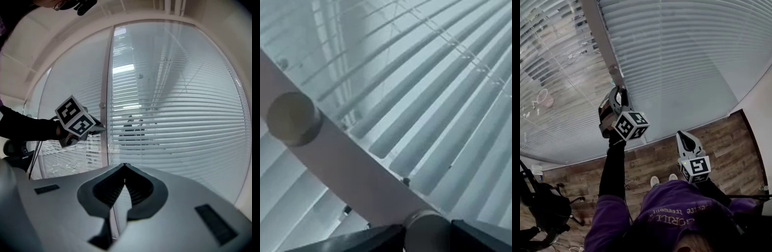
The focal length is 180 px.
From the lens, the small round grey knob @ <427, 239> is about 0.10 m away.
From the lens, the spot at pixel <318, 173> is about 0.11 m away.
From the lens, the spot at pixel <361, 247> is about 0.07 m away.
From the lens, the spot at pixel <275, 10> is about 0.17 m away.
From the lens, the spot at pixel <325, 98> is about 0.15 m away.
From the lens, the spot at pixel <496, 96> is about 0.16 m away.
